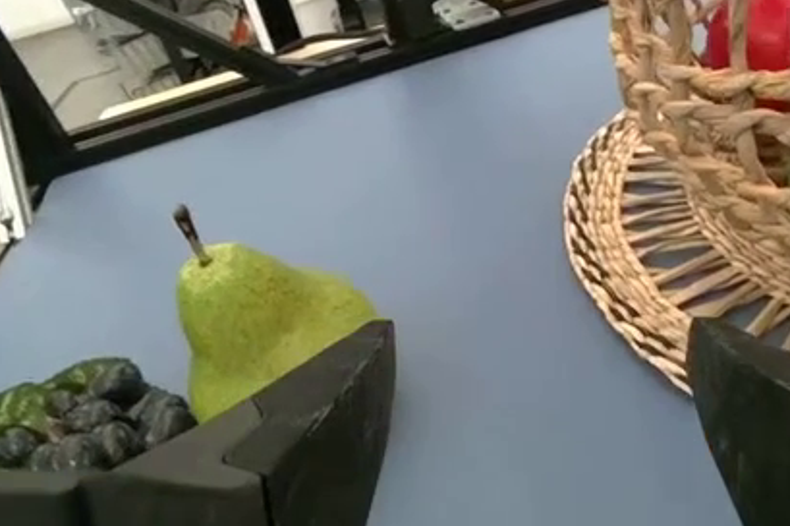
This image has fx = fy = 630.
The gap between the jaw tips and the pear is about 125 millimeters.
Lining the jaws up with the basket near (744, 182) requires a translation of 73 millimeters to the right and 2 millimeters up.
